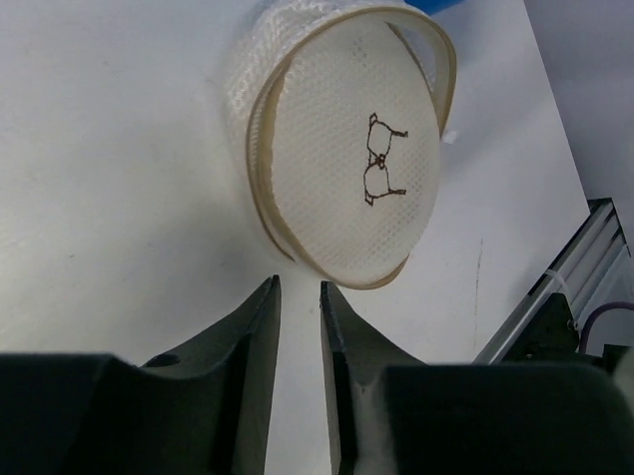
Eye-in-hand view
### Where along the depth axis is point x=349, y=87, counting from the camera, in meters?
It's roughly 0.215m from the lens.

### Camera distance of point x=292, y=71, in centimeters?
Roughly 18.7cm.

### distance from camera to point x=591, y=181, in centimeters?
Maybe 51.9cm.

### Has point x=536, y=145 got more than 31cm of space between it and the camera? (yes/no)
yes

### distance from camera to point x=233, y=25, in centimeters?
Its depth is about 23.6cm.

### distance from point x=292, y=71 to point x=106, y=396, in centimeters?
Around 17.5cm.

